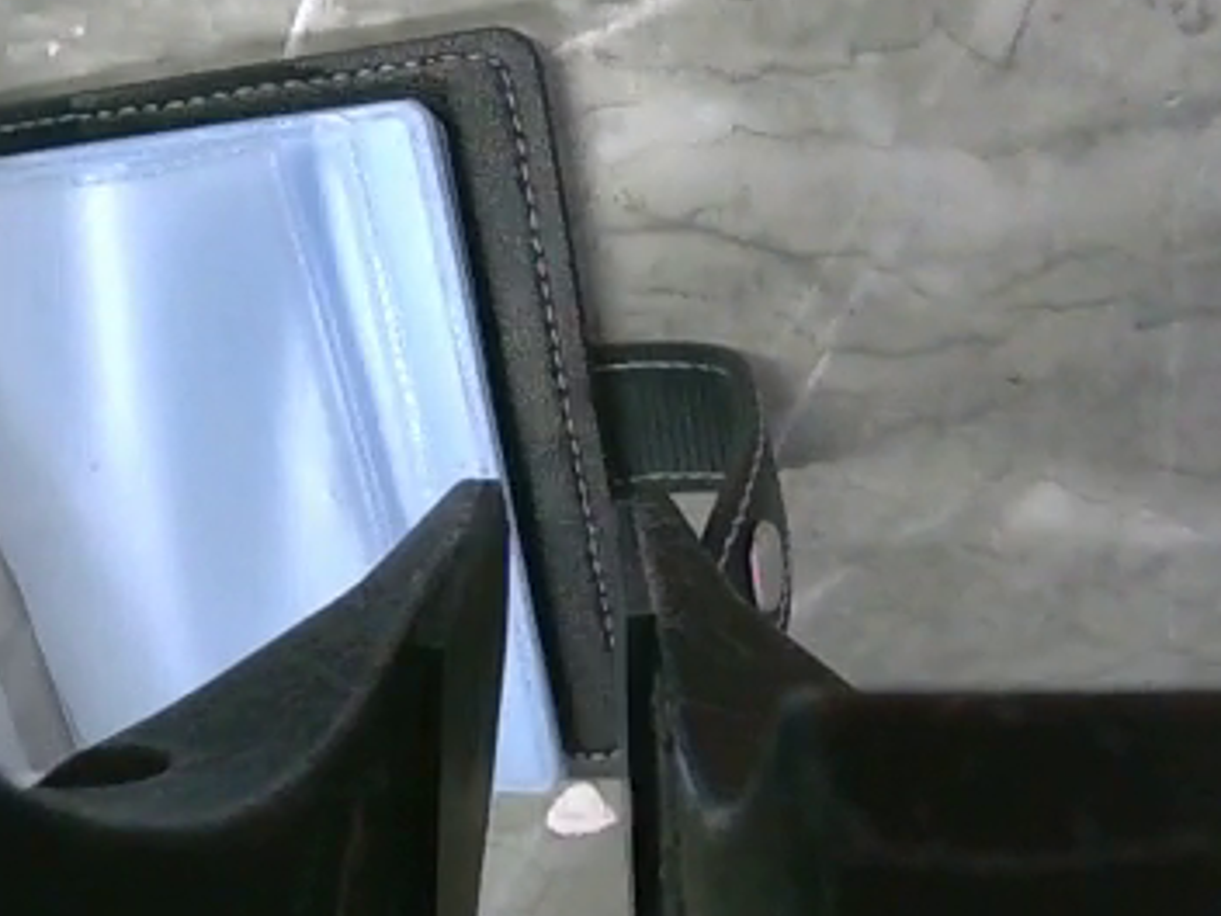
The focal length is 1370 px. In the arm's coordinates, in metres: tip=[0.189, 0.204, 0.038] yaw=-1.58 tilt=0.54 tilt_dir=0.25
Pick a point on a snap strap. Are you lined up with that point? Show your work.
Snap strap: pixel (702, 463)
Spot straight below the gripper: (618, 413)
Error right in the picture ≈ 0.010 m
Error up in the picture ≈ -0.007 m
Picture right, in the arm's axes = (cos(yaw), sin(yaw)) = (cos(-1.58), sin(-1.58)) = (-0.009, -1.000)
Picture up, in the arm's axes = (-sin(yaw), cos(yaw)) = (1.000, -0.009)
Move = error right × picture right + error up × picture up = 0.010 × (-0.009, -1.000) + (-0.007) × (1.000, -0.009) = (-0.007, -0.010) m
Goal = tip + move = (0.189, 0.204) + (-0.007, -0.010) = (0.182, 0.194) m
Length of the move = √((-0.007)² + (-0.010)²) = 0.012 m
Lined up (within 0.02 m)? 0.012 < 0.02, so yes
